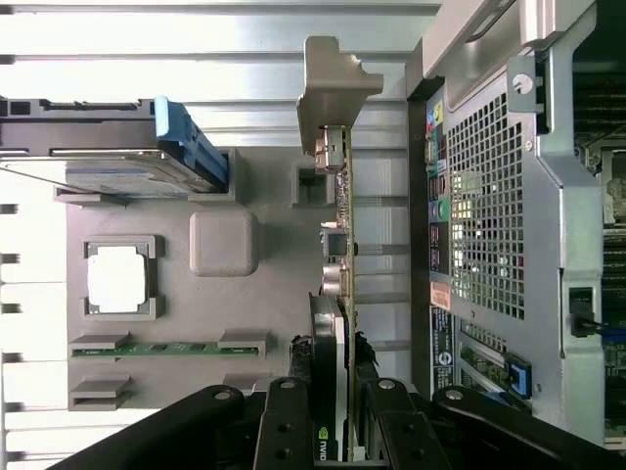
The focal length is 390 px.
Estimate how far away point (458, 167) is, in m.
0.250
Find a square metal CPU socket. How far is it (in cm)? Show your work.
Location: (122, 286)
Endpoints: (122, 236), (122, 320)
Size in the image = 320 - 236 = 84 px
Real size: about 6.4 cm
Distance = focal length * real size / size in the image = 390 * 6.4 / 84 = 29.7 cm
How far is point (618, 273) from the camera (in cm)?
30.5
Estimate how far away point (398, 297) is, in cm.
31.9
